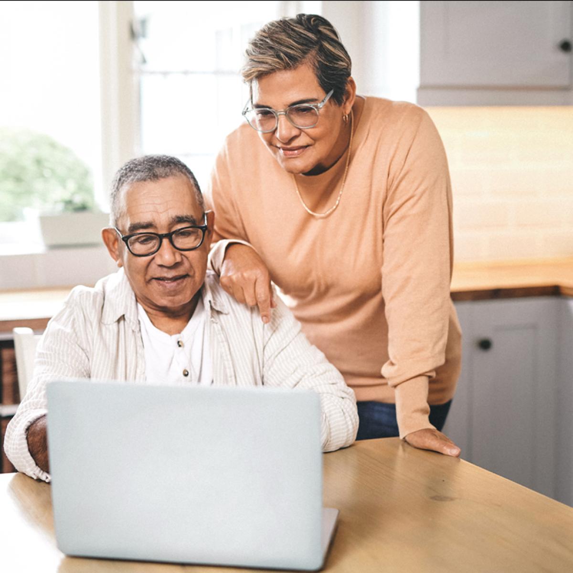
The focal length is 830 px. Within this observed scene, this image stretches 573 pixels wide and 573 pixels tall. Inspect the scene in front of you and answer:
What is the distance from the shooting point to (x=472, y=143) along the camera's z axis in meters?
3.39

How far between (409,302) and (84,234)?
173cm

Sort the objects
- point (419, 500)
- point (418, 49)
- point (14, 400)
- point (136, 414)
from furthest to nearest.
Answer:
point (418, 49), point (14, 400), point (419, 500), point (136, 414)

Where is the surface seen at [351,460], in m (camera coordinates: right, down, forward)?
(0.11, 0.30, 1.41)

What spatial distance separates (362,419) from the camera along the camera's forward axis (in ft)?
6.20

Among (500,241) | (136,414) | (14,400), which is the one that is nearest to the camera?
(136,414)

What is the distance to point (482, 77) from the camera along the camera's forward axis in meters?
3.01

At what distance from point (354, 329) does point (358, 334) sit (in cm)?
2

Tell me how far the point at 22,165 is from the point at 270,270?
160 cm

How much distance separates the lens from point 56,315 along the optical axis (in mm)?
1605

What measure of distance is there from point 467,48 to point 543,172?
2.62 ft

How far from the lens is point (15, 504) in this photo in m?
1.26

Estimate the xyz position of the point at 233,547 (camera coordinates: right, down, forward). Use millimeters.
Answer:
(-65, 321, 1022)

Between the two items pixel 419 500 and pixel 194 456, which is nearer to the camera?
pixel 194 456

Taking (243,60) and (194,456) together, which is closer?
(194,456)

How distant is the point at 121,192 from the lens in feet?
5.36

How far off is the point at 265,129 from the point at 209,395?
0.78 m

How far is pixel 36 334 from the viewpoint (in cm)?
238

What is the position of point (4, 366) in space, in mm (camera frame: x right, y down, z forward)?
(-797, 227, 2352)

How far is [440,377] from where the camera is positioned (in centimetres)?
195

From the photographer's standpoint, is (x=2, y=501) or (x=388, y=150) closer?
(x=2, y=501)

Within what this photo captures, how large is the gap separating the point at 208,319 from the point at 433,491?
628mm

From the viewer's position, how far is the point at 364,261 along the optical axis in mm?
1787
